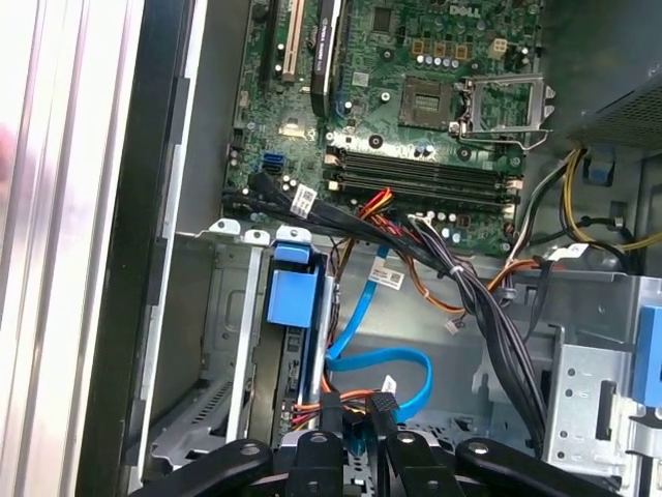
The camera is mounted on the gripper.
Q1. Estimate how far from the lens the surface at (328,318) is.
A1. About 214 millimetres.

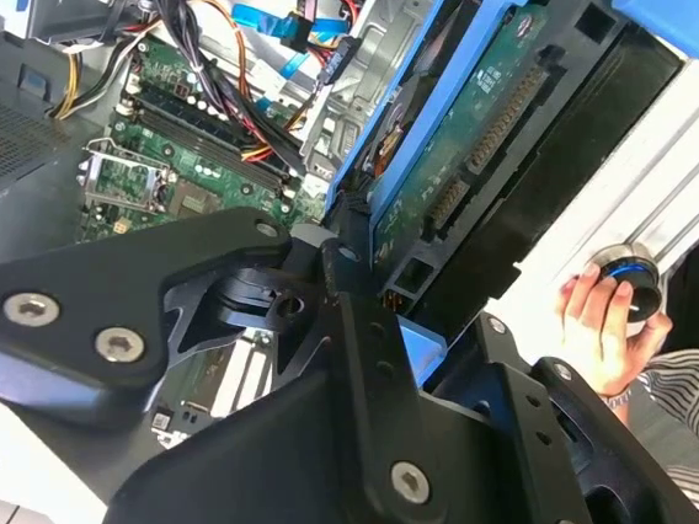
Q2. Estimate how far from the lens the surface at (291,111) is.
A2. About 418 millimetres.

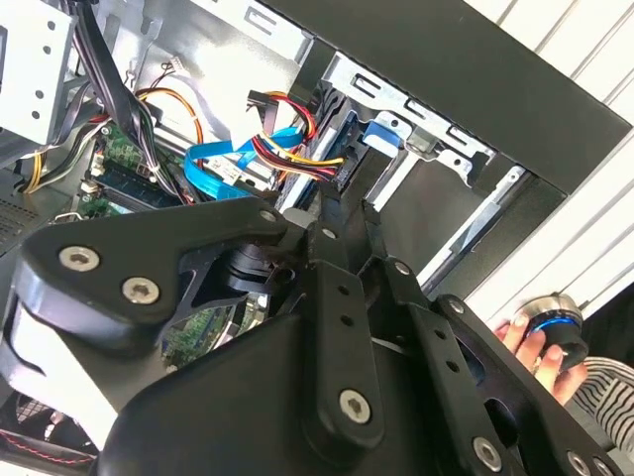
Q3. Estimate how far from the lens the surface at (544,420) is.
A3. About 84 millimetres.

